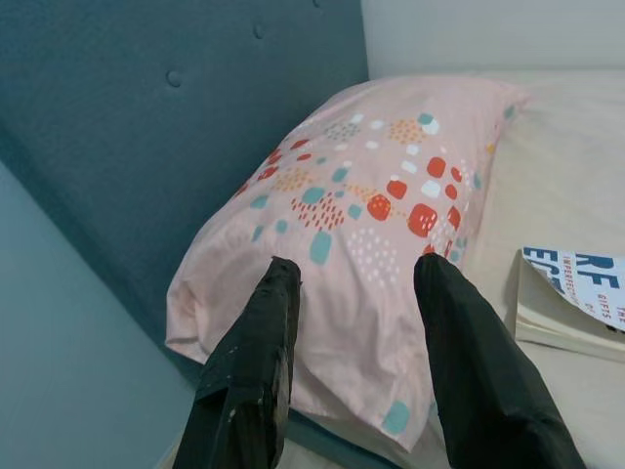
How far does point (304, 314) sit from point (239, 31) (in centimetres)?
47.8

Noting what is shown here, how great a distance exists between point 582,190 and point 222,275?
53.9 centimetres

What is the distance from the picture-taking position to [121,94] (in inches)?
19.19

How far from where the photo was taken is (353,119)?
59.9cm

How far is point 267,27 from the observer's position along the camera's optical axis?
0.703 metres

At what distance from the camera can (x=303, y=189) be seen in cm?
49.2

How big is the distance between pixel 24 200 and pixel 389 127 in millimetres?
483

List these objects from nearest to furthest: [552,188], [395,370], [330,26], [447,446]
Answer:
1. [447,446]
2. [395,370]
3. [552,188]
4. [330,26]

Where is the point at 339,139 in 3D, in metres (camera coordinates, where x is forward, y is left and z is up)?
(0.564, -0.030, 0.132)

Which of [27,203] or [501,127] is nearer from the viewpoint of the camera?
[27,203]

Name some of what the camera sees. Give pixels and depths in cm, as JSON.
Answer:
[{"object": "book", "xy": [571, 304], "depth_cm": 43.9}]

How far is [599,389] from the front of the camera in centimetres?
39.5

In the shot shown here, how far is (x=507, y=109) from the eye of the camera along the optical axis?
2.317 feet

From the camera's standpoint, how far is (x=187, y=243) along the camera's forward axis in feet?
2.057

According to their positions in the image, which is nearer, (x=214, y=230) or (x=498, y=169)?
(x=214, y=230)

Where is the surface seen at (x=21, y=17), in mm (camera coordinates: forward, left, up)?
(383, 283, 207)

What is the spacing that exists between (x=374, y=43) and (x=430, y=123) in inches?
22.58

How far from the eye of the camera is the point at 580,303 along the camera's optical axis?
1.387 feet
